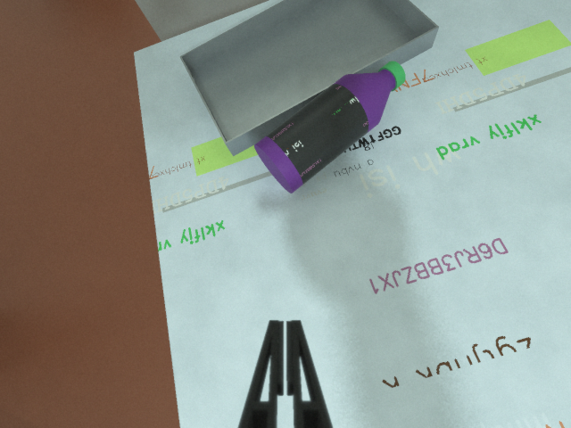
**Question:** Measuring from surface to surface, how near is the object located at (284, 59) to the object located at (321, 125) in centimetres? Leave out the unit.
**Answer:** 1

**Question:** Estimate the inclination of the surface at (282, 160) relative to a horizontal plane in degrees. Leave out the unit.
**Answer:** 26

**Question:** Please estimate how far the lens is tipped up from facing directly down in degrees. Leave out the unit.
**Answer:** 22

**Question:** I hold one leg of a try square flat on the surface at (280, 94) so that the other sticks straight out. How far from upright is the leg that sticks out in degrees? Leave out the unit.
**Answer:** 0

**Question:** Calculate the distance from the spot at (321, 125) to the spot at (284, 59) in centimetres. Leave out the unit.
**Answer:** 18

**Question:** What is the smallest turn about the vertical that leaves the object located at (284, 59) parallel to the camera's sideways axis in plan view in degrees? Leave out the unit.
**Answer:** 27

